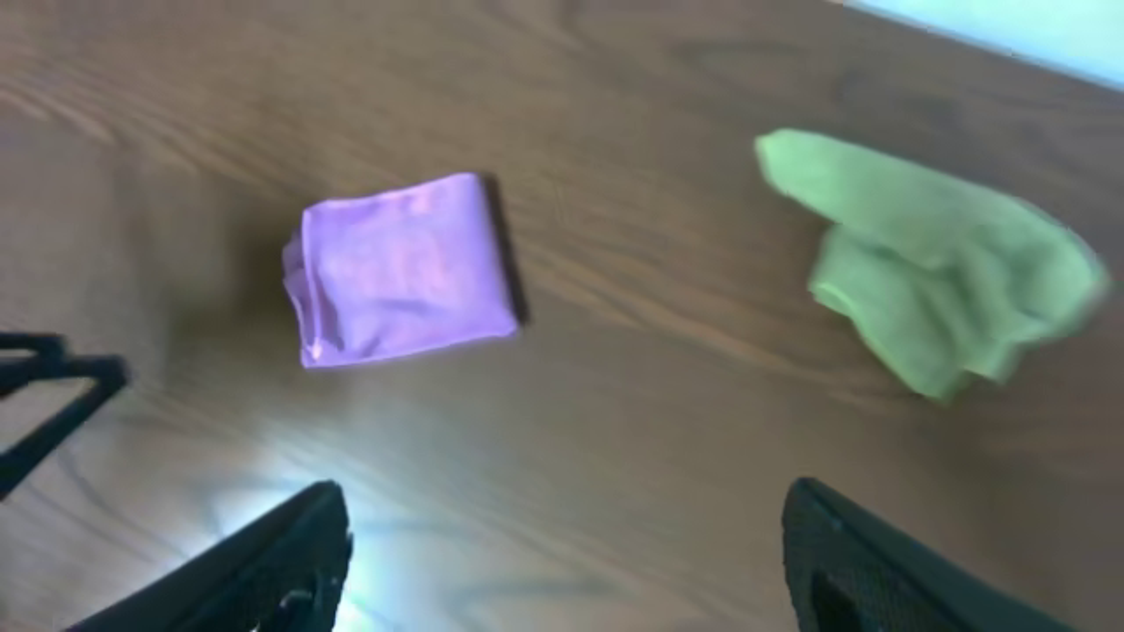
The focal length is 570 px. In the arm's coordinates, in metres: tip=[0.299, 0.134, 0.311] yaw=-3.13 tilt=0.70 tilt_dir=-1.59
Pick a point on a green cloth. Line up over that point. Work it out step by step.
Green cloth: at (961, 280)
Going straight down, the gripper lands at: (546, 483)
Gap right in the image: about 0.306 m
Gap up in the image: about 0.144 m
Image right, in the arm's axes = (cos(yaw), sin(yaw)) = (cos(-3.13), sin(-3.13)) = (-1.000, -0.012)
Image up, in the arm's axes = (-sin(yaw), cos(yaw)) = (0.012, -1.000)
Move = gap right * image right + gap up * image up = 0.306 * (-1.000, -0.012) + 0.144 * (0.012, -1.000) = (-0.304, -0.148) m
Target = tip + move = (0.299, 0.134) + (-0.304, -0.148) = (-0.005, -0.014) m
Distance to move = sqrt((-0.304)^2 + (-0.148)^2) = 0.338 m
Lined up already (within 0.02 m)? 0.338 >= 0.02, so no
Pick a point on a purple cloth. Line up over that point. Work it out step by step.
Purple cloth: at (396, 287)
Going straight down, the gripper lands at: (546, 483)
Gap right in the image: about -0.114 m
Gap up in the image: about 0.141 m
Image right, in the arm's axes = (cos(yaw), sin(yaw)) = (cos(-3.13), sin(-3.13)) = (-1.000, -0.012)
Image up, in the arm's axes = (-sin(yaw), cos(yaw)) = (0.012, -1.000)
Move = gap right * image right + gap up * image up = -0.114 * (-1.000, -0.012) + 0.141 * (0.012, -1.000) = (0.116, -0.140) m
Target = tip + move = (0.299, 0.134) + (0.116, -0.140) = (0.415, -0.006) m
Distance to move = sqrt(0.116^2 + (-0.140)^2) = 0.182 m
Lined up already (within 0.02 m)? 0.182 >= 0.02, so no
